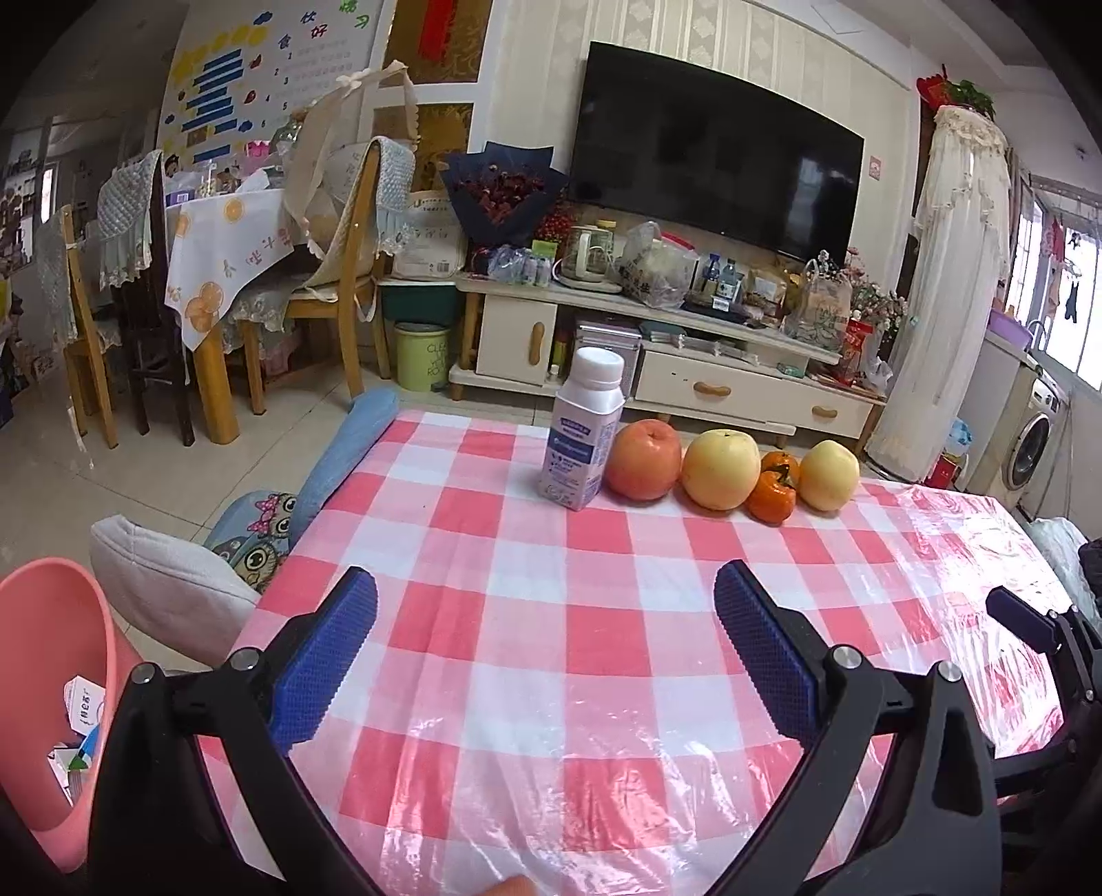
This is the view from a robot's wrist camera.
At a 110 millimeters opening, is the bottle too wide for the gripper fingers? Format: JSON -> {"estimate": false}
Tell me the move, in the camera's own directions (left/right, up/down, forward/back), that brings the bottle near (584, 428) to where the red apple near (645, 459) is. Give it in mm. Positive means right and up and forward. Format: JSON -> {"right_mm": 58, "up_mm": -25, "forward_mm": 38}
